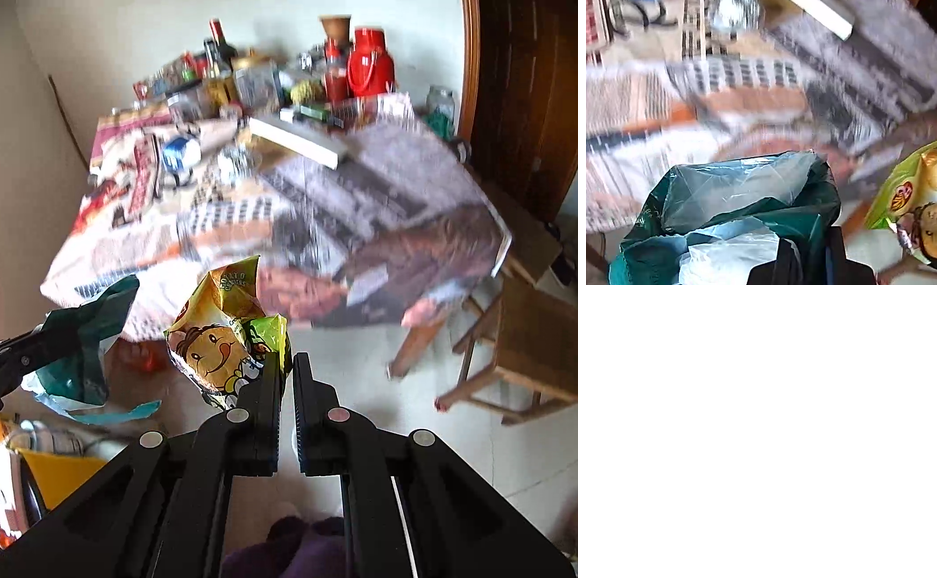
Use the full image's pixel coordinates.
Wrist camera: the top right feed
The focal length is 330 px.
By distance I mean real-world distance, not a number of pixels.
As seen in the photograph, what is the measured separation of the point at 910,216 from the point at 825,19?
13.30 inches

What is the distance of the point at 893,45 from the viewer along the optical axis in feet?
1.497

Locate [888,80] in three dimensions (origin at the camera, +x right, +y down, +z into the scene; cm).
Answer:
(16.3, -8.2, 40.0)

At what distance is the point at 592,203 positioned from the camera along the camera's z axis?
14.56 inches

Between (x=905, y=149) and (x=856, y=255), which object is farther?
(x=856, y=255)

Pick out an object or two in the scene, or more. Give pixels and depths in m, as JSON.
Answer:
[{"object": "table", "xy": [599, 111], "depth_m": 0.306}]

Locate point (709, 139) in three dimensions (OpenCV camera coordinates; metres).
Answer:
(-0.050, -0.003, 0.316)

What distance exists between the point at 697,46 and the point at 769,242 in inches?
12.43

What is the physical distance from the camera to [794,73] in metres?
0.376

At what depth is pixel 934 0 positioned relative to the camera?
1.729 m

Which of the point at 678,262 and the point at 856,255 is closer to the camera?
the point at 678,262

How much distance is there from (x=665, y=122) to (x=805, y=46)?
20.8cm

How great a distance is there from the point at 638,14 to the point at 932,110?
0.416 metres

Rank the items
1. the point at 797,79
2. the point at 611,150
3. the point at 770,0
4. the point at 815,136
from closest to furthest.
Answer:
the point at 611,150 → the point at 815,136 → the point at 797,79 → the point at 770,0

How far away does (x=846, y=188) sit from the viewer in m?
0.464

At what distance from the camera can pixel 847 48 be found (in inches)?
16.84

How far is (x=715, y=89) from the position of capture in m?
0.344

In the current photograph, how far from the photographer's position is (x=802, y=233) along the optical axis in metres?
0.113
